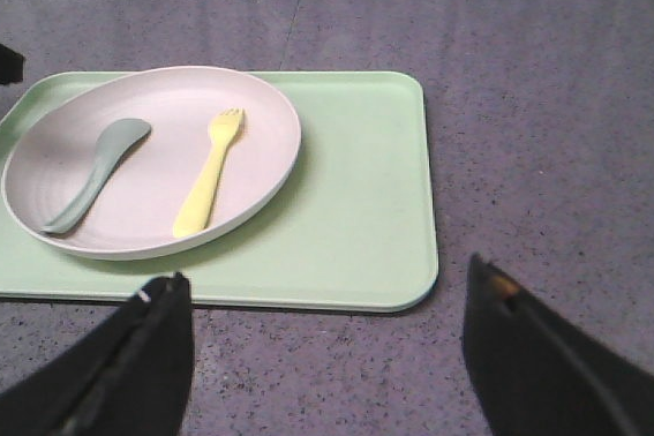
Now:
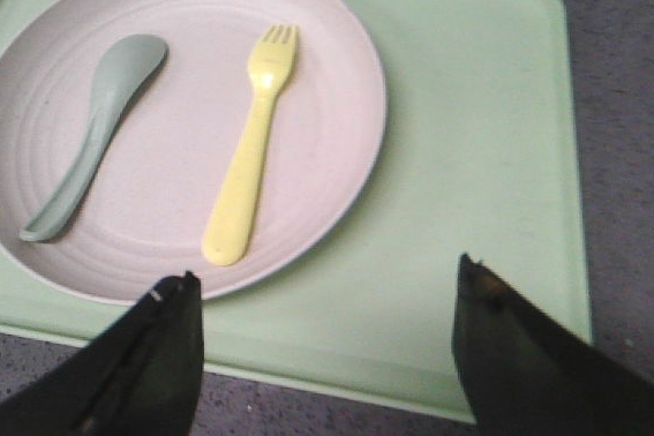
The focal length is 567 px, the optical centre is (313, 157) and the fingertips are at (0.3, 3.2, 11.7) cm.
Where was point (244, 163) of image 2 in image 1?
[204, 183]
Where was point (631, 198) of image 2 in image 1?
[469, 188]
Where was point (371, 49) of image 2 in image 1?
[294, 114]
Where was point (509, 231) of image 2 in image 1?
[386, 210]
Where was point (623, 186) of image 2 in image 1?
[464, 182]
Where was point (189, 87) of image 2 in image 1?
[166, 146]
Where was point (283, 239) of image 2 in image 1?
[230, 219]
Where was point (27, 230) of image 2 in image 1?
[46, 225]
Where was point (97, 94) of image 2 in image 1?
[99, 152]
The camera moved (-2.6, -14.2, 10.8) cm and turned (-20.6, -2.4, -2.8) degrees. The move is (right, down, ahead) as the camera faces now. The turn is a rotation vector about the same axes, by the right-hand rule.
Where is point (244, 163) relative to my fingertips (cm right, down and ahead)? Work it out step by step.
In image 1: (204, 183)
Lens distortion: small
With the camera's turn undone = (204, 183) rotated by (20.6, 2.4, 2.8) degrees = (228, -31)
Shift in y = -31 − 163 = -194 px
Pixels from centre = -31 − 157 = -188 px
Depth = (focal length × move down − pixels from centre × move ahead) / shift = (567 × (-14.2) − (-188) × 10.8) / (-194) = (-8051.4 − (-2030.4)) / (-194) = -6021 / (-194) = 31.0 cm
Right of the camera = (x − centre x) × depth / focal length = (244 − 313) × 31.0 / 567 = -3.8 cm
Down from the camera = (y − centre y) × depth / focal length = (163 − 157) × 31.0 / 567 = 0.3 cm
From the fingertips = (right, down, depth) − fingertips = (-3.8, 0.3, 31.0) − (0.3, 3.2, 11.7) = (-4.1, -2.9, 19.3) cm
Is that point where the fingertips would close? no
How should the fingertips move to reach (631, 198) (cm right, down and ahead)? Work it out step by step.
In image 1: (469, 188)
Lens distortion: small
With the camera's turn undone = (469, 188) rotated by (20.6, 2.4, 2.8) degrees = (506, -13)
Shift in y = -13 − 198 = -211 px
Pixels from centre = -13 − 157 = -170 px
Depth = (focal length × move down − pixels from centre × move ahead) / shift = (567 × (-14.2) − (-170) × 10.8) / (-211) = (-8051.4 − (-1836)) / (-211) = -6215.4 / (-211) = 29.5 cm
Right of the camera ≈ 16.4 cm
Down from the camera ≈ 2.1 cm
From the fingertips = (right, down, depth) − fingertips = (16.4, 2.1, 29.5) − (0.3, 3.2, 11.7) = (16.1, -1.1, 17.8) cm
Is that point where the fingertips would close? no
